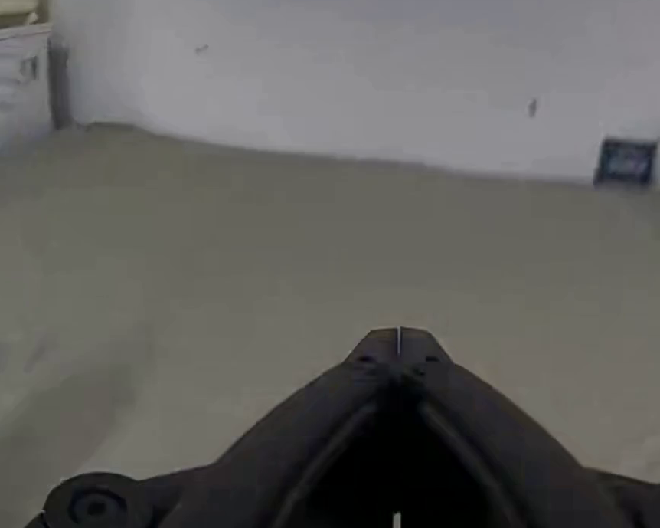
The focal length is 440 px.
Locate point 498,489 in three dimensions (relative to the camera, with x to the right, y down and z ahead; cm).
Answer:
(2.4, 3.7, 6.1)

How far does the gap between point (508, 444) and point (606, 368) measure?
19.91 inches

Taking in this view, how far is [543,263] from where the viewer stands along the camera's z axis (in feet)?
2.232

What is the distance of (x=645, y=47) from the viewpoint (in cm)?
82.1

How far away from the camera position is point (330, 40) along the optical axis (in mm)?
1051

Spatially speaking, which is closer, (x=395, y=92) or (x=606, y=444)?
(x=606, y=444)

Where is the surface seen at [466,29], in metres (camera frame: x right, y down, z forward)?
(0.339, -0.582, 0.941)

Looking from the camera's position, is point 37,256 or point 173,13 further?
point 173,13

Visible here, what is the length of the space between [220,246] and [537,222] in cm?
61.2

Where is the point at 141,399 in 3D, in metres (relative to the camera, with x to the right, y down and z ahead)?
(-0.202, 0.154, 0.442)

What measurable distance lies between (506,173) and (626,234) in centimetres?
42.3

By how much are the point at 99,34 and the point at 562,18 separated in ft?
4.801

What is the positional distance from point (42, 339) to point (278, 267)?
35.8 centimetres

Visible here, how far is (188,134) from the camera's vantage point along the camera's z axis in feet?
4.290

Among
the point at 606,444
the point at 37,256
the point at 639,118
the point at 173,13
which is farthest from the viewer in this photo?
the point at 173,13

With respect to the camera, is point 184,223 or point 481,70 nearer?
point 184,223

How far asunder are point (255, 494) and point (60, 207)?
913 millimetres

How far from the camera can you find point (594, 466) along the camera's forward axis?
0.354 m

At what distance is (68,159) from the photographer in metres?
1.021

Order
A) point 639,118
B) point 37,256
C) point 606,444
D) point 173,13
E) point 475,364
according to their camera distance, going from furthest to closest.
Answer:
1. point 173,13
2. point 639,118
3. point 37,256
4. point 475,364
5. point 606,444

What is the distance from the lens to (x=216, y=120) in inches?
49.50

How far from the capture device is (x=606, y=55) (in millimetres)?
868

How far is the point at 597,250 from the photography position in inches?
27.56
